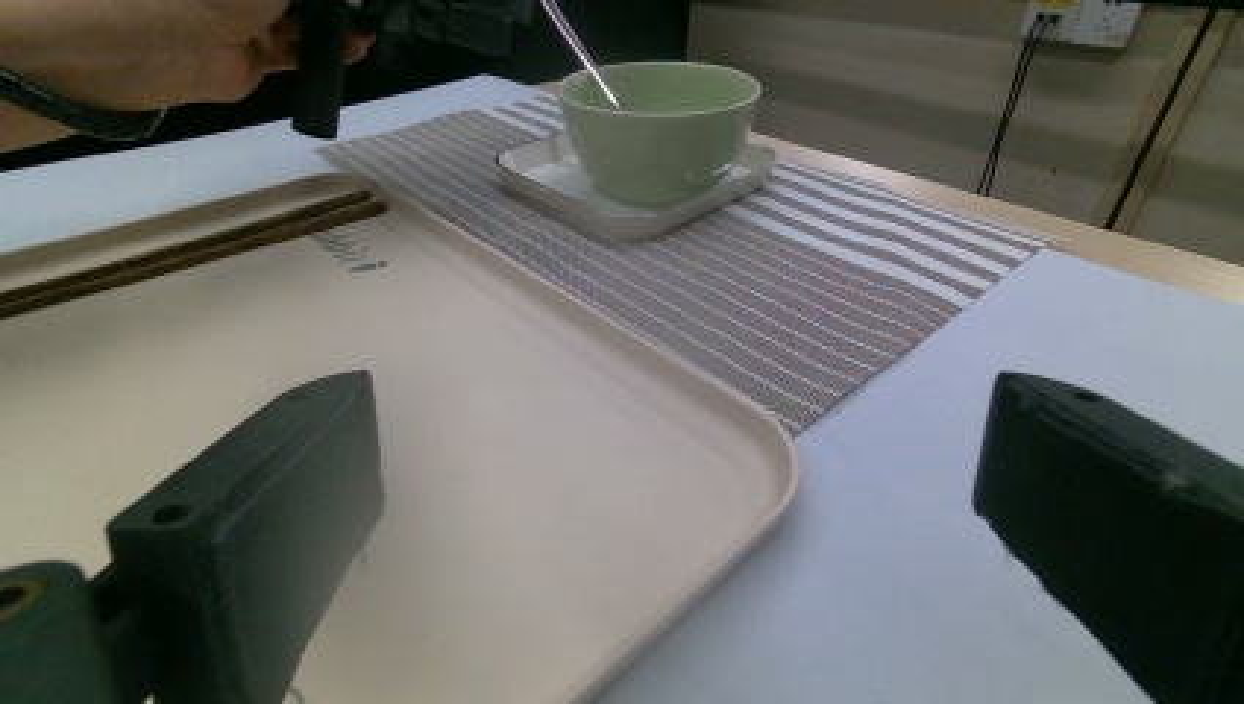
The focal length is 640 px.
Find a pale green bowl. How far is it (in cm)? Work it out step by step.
Pixel: (658, 151)
Edge pixels: (570, 134), (746, 134)
Span in pixels = 746 - 570 = 176 px
Physical span ≈ 10.0 cm
Depth = focal length * physical span / span in pixels = 640 * 10.0 / 176 = 36.4 cm
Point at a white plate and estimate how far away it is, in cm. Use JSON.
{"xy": [602, 215], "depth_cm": 35.8}
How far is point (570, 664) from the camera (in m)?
0.166
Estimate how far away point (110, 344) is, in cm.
28.4
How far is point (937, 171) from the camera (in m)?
1.338
